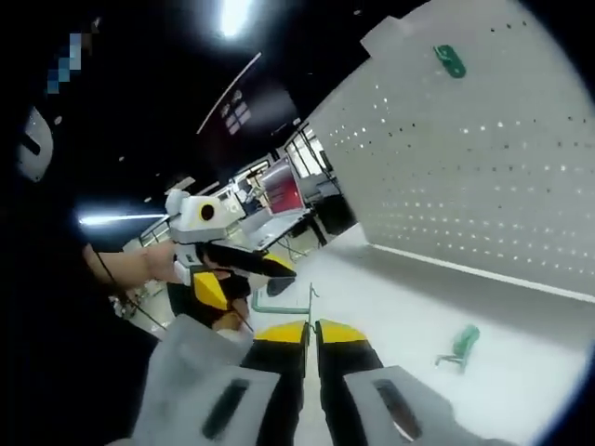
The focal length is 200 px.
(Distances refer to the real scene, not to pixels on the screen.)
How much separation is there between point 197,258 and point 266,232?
0.64m

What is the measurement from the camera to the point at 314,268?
576mm

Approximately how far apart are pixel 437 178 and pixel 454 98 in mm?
125

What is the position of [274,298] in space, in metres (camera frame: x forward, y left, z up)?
(0.519, 0.098, -0.197)

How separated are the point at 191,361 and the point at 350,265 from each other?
1.391 feet

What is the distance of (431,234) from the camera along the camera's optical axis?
306mm

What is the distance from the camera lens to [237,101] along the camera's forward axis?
0.65 metres

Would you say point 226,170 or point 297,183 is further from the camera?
point 226,170

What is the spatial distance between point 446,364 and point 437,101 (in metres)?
0.33

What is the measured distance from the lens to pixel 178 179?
4.40 meters

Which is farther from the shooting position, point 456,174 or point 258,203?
point 258,203

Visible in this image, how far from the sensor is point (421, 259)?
362 millimetres

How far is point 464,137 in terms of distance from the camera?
6.56 inches

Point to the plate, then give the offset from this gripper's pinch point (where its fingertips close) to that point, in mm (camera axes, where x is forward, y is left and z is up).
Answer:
(465, 168), offset (61, -192, 133)

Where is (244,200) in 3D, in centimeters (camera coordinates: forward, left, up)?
(510.8, 176.4, 76.1)

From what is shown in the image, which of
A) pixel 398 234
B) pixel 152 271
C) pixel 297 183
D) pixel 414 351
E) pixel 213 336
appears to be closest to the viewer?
pixel 414 351

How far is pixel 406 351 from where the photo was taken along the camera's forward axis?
206 mm

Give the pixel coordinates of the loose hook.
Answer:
(460,346)

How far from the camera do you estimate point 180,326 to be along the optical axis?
25.5 centimetres
